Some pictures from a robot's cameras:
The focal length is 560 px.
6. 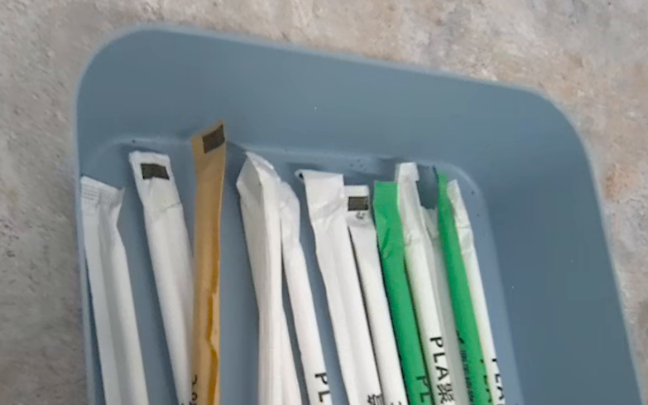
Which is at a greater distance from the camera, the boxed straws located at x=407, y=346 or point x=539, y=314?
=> point x=539, y=314
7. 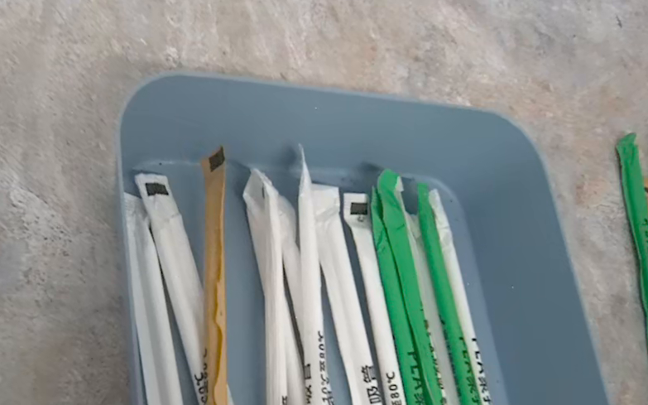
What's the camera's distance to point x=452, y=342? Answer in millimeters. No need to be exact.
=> 235
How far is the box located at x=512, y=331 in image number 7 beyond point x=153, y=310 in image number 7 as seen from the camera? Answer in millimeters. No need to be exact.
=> 77
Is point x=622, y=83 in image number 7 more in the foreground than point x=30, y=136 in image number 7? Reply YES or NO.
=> NO
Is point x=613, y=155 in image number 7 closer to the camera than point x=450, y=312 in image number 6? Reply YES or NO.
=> NO
